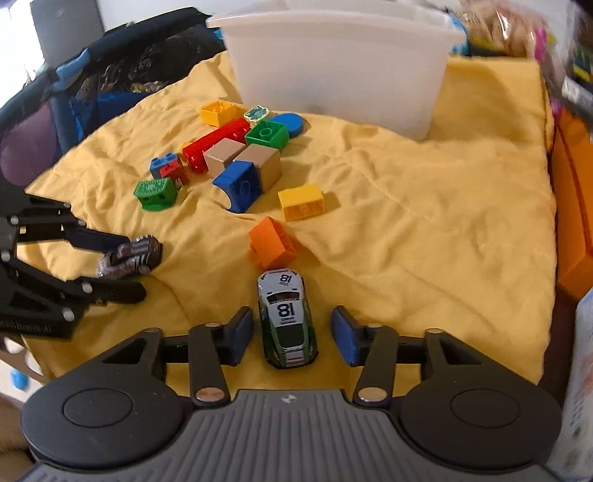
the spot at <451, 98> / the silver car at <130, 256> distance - 42 cm
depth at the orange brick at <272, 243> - 17 cm
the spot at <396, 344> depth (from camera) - 8 cm
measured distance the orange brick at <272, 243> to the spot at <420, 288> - 10 cm
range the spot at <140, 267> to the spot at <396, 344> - 17 cm
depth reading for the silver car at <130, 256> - 17 cm
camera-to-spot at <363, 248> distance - 18 cm
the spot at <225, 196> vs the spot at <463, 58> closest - the spot at <225, 196>
